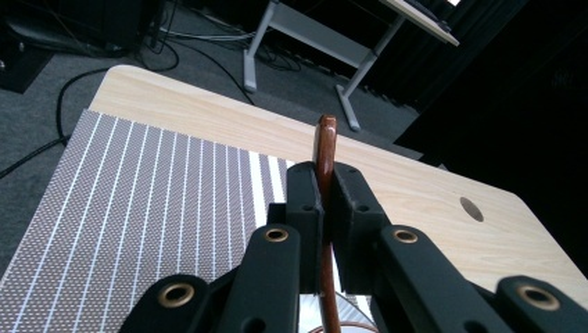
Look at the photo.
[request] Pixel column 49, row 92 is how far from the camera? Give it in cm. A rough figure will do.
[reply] about 106 cm
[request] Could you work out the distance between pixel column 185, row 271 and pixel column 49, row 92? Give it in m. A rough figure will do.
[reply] about 1.21 m
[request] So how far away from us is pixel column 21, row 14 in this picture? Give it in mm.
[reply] about 1165 mm
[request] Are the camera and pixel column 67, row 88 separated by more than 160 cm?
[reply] no
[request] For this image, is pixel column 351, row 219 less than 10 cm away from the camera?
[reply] yes
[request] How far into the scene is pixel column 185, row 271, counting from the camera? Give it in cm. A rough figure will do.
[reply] about 21 cm
